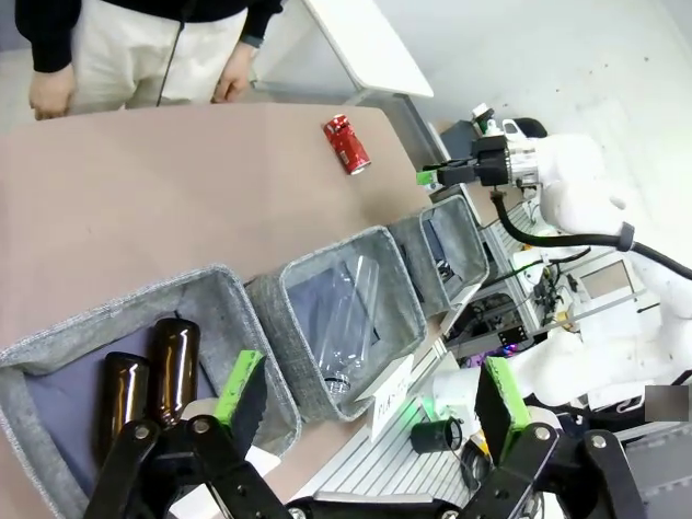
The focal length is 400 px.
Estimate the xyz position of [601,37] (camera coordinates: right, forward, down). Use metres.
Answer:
(2.146, 2.468, -1.873)

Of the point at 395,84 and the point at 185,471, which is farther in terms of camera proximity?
the point at 395,84

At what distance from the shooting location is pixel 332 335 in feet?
2.103

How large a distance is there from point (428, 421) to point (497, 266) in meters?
1.215

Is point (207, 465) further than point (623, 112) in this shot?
No

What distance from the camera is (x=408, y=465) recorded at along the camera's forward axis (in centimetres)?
85.3

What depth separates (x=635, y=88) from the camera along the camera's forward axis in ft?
8.118

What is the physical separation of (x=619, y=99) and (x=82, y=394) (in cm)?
373.5

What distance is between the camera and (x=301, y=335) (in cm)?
46.8

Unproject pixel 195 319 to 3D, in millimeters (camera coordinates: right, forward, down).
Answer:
(-185, 460, 73)

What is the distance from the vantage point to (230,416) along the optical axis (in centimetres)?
10.5

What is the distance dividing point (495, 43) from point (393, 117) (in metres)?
1.165

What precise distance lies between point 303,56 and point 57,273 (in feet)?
6.858

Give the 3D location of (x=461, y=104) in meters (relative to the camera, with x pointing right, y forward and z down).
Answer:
(1.048, 3.324, -1.410)

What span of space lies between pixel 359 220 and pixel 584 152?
464 mm

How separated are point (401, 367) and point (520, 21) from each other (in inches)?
134.07

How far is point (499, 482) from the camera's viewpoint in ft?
0.255

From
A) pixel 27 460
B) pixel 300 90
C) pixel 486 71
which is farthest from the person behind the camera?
pixel 486 71

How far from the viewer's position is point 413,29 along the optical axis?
2367mm

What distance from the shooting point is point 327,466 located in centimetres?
70.0

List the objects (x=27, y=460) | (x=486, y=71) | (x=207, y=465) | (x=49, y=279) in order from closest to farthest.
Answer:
(x=207, y=465) < (x=27, y=460) < (x=49, y=279) < (x=486, y=71)

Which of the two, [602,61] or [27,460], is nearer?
[27,460]

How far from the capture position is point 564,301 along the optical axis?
2.312m
